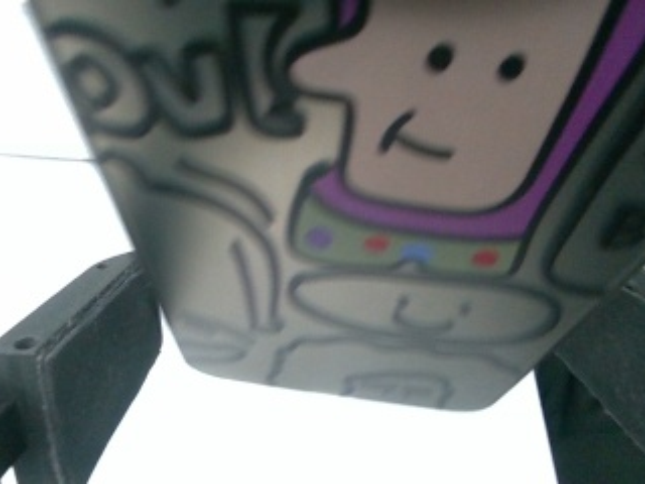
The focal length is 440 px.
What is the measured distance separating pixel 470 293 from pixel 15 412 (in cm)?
6.6

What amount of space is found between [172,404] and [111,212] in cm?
11.2

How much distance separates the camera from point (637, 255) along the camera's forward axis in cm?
5.4

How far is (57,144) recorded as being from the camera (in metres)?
0.25

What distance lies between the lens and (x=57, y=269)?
208 millimetres

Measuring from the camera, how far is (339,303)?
6.8 cm

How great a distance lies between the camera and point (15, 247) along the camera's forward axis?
21.4 cm

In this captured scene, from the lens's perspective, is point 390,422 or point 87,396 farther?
point 390,422

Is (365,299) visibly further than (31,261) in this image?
No

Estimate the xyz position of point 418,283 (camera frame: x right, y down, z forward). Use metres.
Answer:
(0.014, 0.006, 0.063)

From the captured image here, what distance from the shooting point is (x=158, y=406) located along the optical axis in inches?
6.83

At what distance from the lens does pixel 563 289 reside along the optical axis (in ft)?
0.20

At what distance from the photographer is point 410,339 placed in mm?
74

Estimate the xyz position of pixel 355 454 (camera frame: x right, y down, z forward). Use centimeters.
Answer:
(1.3, 8.1, 16.7)

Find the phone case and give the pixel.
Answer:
[365,202]

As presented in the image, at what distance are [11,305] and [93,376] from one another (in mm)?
164

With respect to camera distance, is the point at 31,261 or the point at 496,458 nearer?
the point at 496,458
